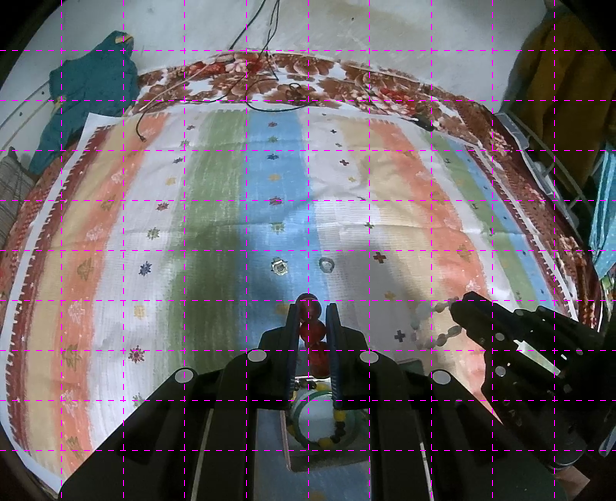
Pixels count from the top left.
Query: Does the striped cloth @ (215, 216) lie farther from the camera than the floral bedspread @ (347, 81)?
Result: no
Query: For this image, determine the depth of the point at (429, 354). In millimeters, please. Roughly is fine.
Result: 269
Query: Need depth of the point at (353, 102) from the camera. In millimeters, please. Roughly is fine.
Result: 617
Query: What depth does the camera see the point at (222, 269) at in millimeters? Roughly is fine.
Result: 287
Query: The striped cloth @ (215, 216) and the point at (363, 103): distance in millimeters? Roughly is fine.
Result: 597
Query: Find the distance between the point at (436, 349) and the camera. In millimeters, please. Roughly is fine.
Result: 273
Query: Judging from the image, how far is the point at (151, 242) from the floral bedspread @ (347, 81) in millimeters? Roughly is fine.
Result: 774
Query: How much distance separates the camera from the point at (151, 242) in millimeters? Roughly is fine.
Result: 283
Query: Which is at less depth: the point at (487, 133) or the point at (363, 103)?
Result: point at (363, 103)
